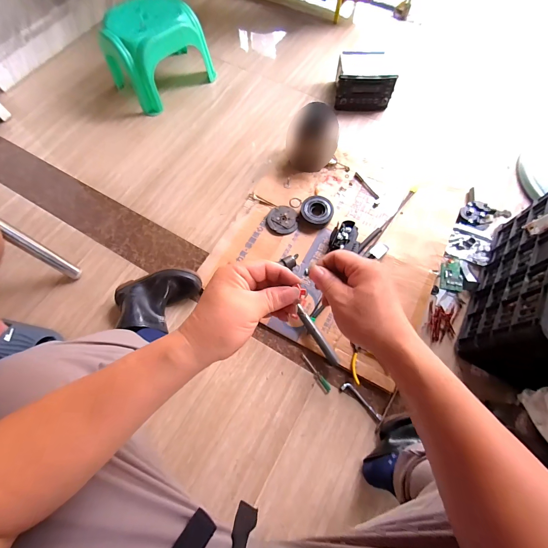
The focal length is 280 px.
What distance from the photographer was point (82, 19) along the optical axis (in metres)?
1.343

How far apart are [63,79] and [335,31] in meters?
1.299

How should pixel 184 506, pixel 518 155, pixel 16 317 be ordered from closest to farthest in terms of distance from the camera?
pixel 184 506 → pixel 16 317 → pixel 518 155

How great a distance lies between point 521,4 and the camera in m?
1.392

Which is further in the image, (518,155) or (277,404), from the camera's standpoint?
(518,155)

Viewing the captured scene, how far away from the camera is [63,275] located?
34.00 inches

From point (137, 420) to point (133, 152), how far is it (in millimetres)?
1104

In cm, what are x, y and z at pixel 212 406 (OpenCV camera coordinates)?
(-16.0, 34.4, 72.3)

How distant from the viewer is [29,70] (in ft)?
4.219

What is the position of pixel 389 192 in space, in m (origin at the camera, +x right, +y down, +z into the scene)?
(0.390, -0.277, 0.940)

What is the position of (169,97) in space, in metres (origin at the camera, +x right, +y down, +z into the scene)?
(-0.461, -0.778, 1.222)

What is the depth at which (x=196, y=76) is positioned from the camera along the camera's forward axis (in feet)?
4.113

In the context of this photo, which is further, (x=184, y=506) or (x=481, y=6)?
(x=481, y=6)

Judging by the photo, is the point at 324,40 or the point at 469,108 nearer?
the point at 469,108

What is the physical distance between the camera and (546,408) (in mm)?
535

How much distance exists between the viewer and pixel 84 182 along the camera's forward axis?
1.018 meters

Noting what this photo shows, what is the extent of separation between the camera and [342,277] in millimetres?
292

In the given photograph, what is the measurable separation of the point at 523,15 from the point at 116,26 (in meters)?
1.880

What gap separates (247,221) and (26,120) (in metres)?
1.138

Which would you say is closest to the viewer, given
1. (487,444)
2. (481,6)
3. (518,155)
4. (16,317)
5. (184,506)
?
(487,444)

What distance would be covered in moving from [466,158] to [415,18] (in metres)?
0.853

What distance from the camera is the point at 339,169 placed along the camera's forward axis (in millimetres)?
993

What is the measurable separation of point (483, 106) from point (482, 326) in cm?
95.0
